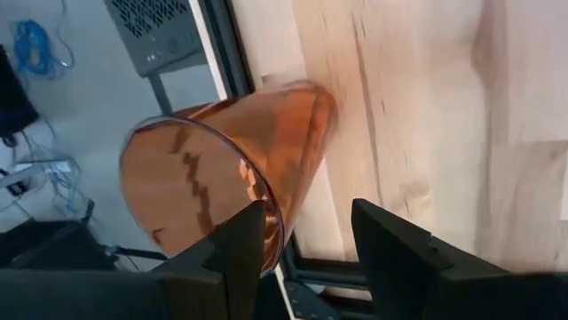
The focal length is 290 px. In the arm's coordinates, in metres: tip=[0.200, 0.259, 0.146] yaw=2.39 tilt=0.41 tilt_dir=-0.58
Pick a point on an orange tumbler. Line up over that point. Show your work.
Orange tumbler: pixel (182, 199)
Where the gripper would land: (371, 116)
Offset right in the image: about -0.076 m
Offset up in the image: about -0.017 m
Image right, in the arm's axes = (cos(yaw), sin(yaw)) = (cos(2.39), sin(2.39)) = (-0.731, 0.683)
Image up, in the arm's axes = (-sin(yaw), cos(yaw)) = (-0.683, -0.731)
Move = offset right * image right + offset up * image up = -0.076 * (-0.731, 0.683) + (-0.017) * (-0.683, -0.731) = (0.067, -0.039) m
Goal = tip + move = (0.200, 0.259) + (0.067, -0.039) = (0.267, 0.220) m
Length of the move = sqrt(0.067^2 + (-0.039)^2) = 0.078 m
Lined up already (within 0.02 m)? 0.078 >= 0.02, so no
